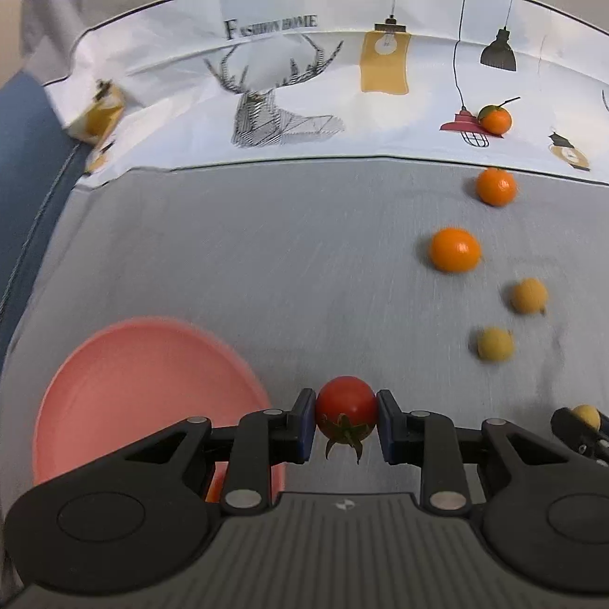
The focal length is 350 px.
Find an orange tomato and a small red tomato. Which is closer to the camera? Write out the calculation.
Orange tomato: pixel (454, 248), depth ≈ 25.3 cm
Small red tomato: pixel (345, 404), depth ≈ 12.9 cm
Comparison: 12.9 < 25.3
Closer: small red tomato
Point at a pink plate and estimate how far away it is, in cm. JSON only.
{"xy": [144, 375], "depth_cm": 21.4}
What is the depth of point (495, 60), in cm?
36.2
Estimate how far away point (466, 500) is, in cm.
5.9
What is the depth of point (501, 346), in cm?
22.8
